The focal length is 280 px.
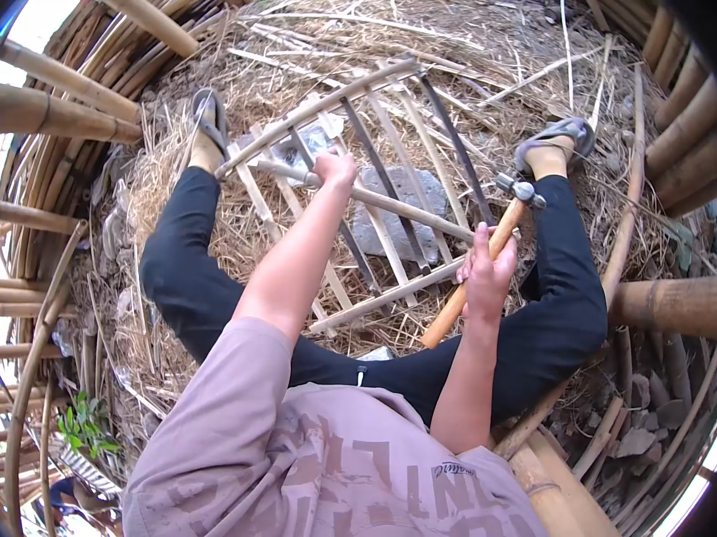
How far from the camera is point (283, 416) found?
28.2 centimetres

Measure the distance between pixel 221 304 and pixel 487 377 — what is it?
1.354ft

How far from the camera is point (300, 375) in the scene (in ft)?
1.347

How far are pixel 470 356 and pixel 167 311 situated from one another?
0.450m

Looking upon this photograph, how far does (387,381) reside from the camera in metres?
0.440

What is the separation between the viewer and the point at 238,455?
15.6 centimetres

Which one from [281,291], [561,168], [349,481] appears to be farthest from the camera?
[561,168]

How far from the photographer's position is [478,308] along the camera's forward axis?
0.309m

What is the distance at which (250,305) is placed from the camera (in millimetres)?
286

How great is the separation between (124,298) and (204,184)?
2.105ft

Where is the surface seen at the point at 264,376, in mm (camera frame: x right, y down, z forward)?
(-84, 97, 224)

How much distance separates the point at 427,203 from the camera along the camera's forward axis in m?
0.554

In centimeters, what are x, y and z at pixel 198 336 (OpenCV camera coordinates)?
(-25.3, 10.7, 37.5)

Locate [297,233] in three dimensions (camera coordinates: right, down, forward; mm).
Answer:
(-79, -46, 352)

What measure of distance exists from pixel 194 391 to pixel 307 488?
0.124 m

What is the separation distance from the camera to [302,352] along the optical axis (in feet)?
1.490

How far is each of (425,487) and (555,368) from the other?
262mm

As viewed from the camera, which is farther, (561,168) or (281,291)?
(561,168)

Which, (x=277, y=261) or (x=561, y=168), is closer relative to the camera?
(x=277, y=261)

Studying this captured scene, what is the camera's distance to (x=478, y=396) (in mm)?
322

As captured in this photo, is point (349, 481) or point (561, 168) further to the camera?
point (561, 168)

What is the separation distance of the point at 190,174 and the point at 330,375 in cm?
57.4

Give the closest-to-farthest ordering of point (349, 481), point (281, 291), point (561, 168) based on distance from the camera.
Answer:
point (349, 481), point (281, 291), point (561, 168)
